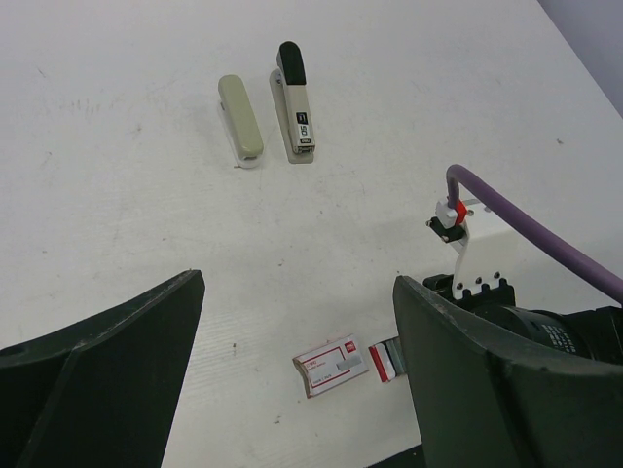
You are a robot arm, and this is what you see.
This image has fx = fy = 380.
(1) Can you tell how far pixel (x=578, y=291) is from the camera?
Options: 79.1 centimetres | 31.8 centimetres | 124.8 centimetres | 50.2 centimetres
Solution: 50.2 centimetres
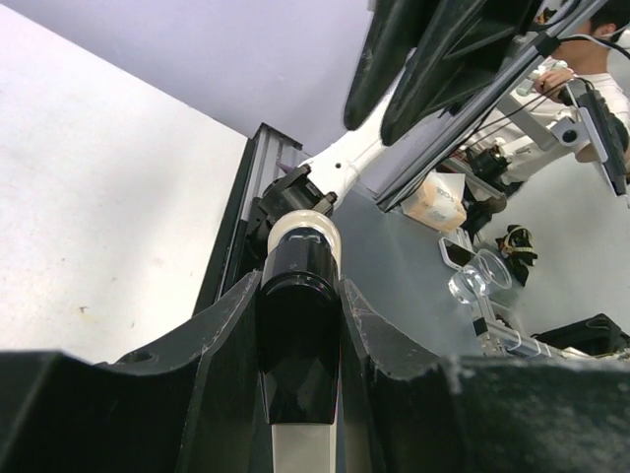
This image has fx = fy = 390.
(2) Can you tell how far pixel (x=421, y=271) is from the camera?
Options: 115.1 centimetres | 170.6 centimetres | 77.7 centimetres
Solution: 77.7 centimetres
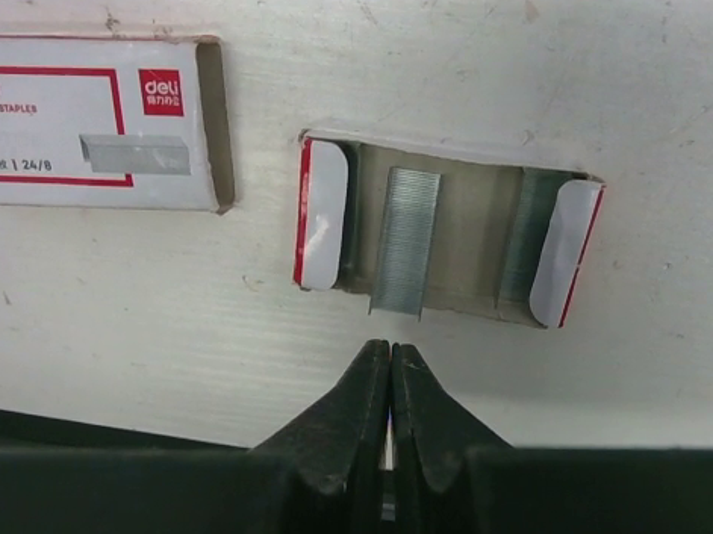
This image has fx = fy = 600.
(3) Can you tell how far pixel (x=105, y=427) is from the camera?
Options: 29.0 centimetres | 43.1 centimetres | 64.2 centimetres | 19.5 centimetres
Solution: 19.5 centimetres
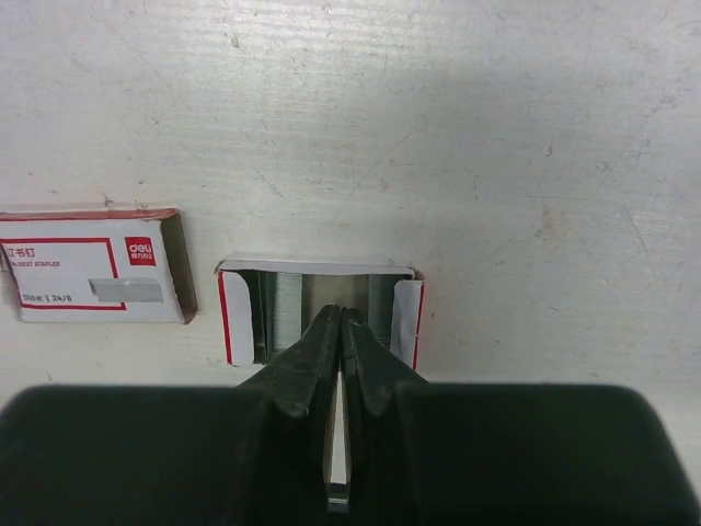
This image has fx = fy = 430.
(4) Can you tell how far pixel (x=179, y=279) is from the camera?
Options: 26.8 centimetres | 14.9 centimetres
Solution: 14.9 centimetres
